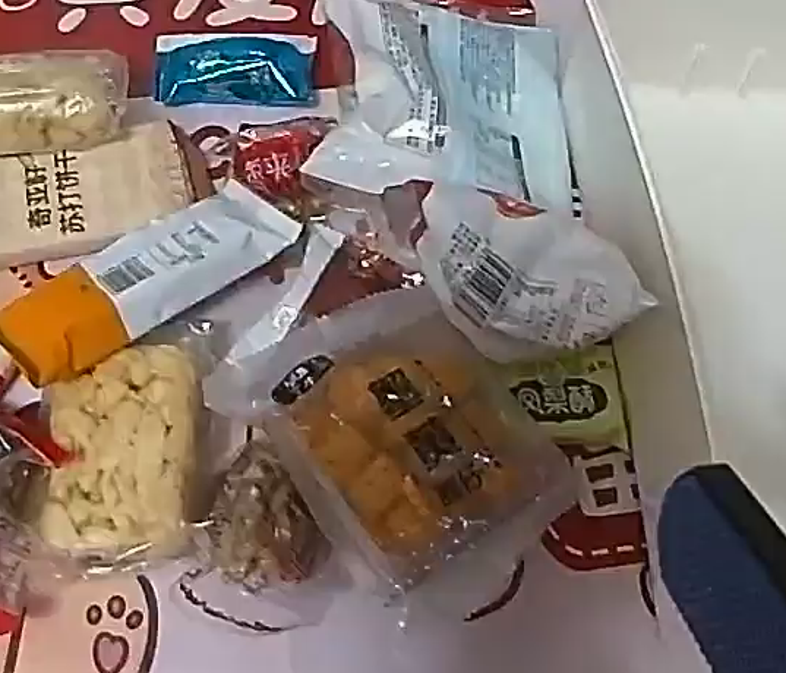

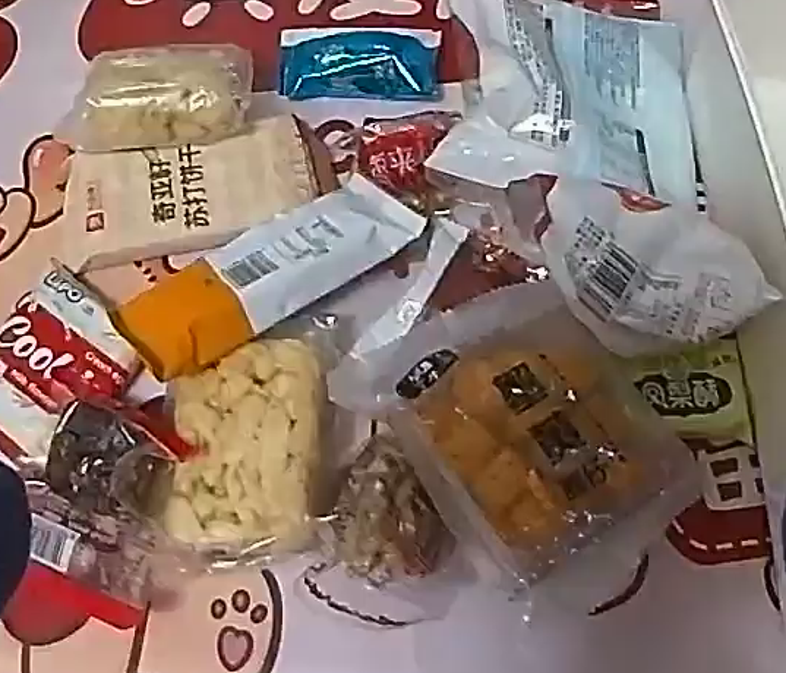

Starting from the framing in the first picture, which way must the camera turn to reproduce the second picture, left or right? Left.
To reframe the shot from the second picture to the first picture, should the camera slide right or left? Right.
